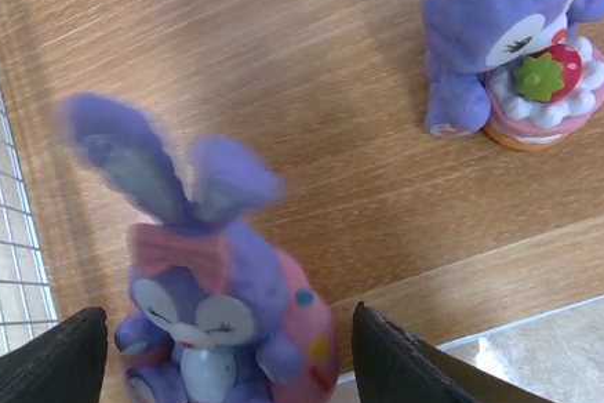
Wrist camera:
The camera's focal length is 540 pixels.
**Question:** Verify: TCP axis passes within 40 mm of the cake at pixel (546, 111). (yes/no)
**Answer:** No

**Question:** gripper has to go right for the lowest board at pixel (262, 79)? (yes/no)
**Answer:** Yes

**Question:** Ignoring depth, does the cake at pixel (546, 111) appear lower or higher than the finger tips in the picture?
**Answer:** Higher

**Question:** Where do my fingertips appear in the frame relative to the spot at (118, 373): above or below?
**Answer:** Above

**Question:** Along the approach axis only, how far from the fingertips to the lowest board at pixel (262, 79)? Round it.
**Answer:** Approximately 0.07 m

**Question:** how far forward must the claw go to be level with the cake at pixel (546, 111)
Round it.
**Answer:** Approximately 0.02 m

